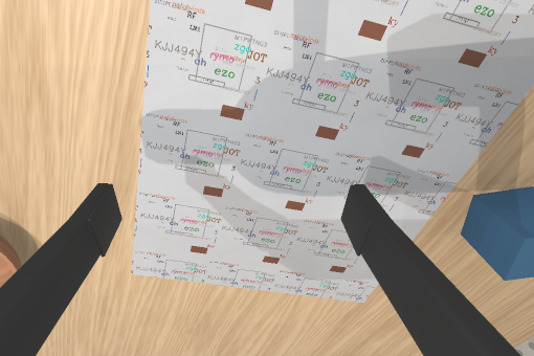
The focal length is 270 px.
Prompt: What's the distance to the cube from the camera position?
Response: approx. 17.3 centimeters

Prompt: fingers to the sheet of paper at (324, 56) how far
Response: approx. 8.8 centimeters

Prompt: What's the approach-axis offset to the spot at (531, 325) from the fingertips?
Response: approx. 5.0 centimeters

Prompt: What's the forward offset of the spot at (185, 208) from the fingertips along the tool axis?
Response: approx. 5.2 centimeters

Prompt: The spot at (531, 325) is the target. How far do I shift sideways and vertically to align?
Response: right 30.5 centimeters / down 22.0 centimeters

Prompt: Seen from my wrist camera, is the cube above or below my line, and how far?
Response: down 5.1 centimeters

